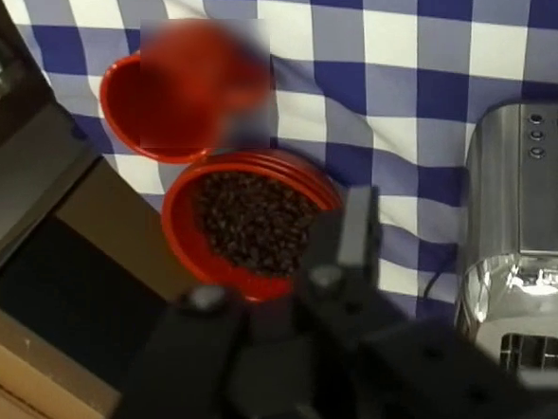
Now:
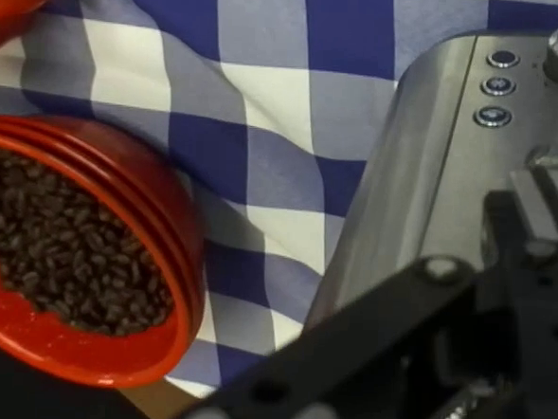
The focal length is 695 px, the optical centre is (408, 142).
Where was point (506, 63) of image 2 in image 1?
[538, 121]
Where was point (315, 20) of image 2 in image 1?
[421, 91]
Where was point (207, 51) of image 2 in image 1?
[358, 109]
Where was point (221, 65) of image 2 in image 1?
[366, 117]
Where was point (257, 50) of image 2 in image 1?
[388, 108]
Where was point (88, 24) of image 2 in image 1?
[278, 93]
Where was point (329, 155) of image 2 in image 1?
[424, 165]
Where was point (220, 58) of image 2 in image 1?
[366, 113]
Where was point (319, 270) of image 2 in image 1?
[415, 233]
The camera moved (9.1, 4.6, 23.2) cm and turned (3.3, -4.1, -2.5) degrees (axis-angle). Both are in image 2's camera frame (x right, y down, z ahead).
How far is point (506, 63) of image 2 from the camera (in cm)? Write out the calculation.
In image 1: (538, 121)
Lens distortion: small
Corrected for the turn = (538, 121) rotated by (-3.3, 4.1, 2.5) degrees = (590, 168)
Parallax in y = 168 − 63 = 105 px
Pixels from centre = 168 − 142 = 26 px
Depth = (focal length × move down − pixels from centre × move ahead) ÷ parallax = (695 × 4.6 − 26 × 23.2) ÷ 105 = (3197 − 603.2) ÷ 105 = 2593.8 ÷ 105 = 24.7 cm
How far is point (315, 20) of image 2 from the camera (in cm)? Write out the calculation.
In image 1: (421, 91)
Lens distortion: small
Corrected for the turn = (421, 91) rotated by (-3.3, 4.1, 2.5) degrees = (472, 133)
Parallax in x = 472 − 315 = 157 px
Pixels from centre = 472 − 408 = 64 px
Depth = (focal length × move right − pixels from centre × move ahead) ÷ parallax = (695 × 9.1 − 64 × 23.2) ÷ 157 = (6324.5 − 1484.8) ÷ 157 = 4839.7 ÷ 157 = 30.8 cm
